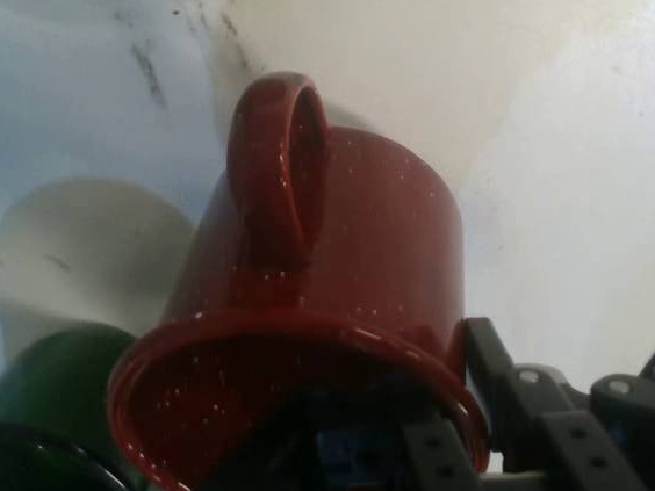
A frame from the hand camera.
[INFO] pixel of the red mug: x=354, y=233
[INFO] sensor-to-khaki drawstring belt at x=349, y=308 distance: No khaki drawstring belt in view.
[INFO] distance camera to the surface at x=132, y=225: 274 mm.
